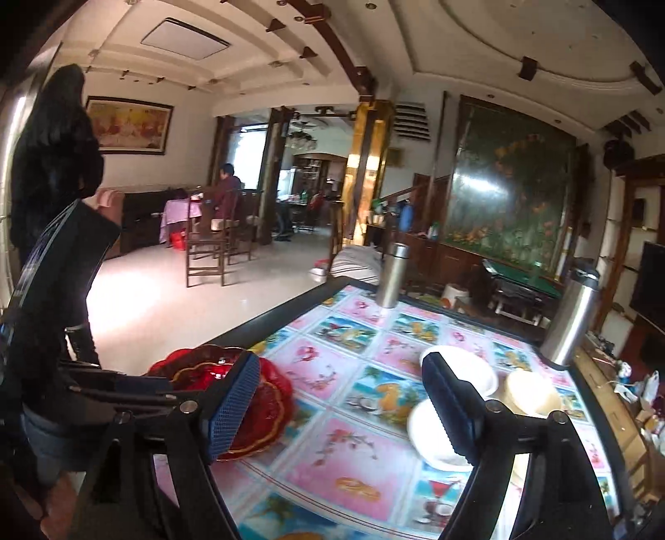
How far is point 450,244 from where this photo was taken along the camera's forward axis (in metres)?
3.181

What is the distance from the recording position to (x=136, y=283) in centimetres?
206.8

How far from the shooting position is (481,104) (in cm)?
245.9

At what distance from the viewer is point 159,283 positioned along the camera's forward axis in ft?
7.164

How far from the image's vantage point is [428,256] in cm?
318.5

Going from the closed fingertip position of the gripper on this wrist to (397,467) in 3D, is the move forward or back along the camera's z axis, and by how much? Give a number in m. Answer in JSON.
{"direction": "forward", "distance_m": 0.130}

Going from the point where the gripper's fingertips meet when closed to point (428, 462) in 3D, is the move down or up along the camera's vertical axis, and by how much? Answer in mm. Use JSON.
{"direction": "down", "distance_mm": 179}

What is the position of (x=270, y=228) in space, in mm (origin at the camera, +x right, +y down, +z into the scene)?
(-1213, -1025, 4362)

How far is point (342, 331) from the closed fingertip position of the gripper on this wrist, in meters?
0.446

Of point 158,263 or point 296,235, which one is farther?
point 296,235

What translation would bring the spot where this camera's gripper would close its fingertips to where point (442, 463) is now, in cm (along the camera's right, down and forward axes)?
(12.1, 17.5, 10.2)

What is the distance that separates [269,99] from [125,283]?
3672 mm

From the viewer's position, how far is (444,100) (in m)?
2.690

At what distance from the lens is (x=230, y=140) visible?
14.293ft

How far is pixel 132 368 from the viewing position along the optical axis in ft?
3.629

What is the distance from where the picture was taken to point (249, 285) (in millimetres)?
2588

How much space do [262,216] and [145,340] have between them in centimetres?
324.1

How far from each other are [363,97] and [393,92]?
2.114 ft

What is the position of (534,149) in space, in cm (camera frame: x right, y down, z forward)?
(268.6, -187.6, 235.4)

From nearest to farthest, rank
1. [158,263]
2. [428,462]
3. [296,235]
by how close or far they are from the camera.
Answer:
[428,462], [158,263], [296,235]

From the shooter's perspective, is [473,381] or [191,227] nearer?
[473,381]

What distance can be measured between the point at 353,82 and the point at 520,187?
254.7cm

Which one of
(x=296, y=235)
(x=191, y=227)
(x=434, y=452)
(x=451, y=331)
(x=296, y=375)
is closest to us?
(x=434, y=452)

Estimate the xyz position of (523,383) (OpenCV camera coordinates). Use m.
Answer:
(0.379, 0.201, 0.399)

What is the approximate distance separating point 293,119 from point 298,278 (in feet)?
9.926

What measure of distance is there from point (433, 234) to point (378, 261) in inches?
60.98

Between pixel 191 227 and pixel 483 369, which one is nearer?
pixel 483 369
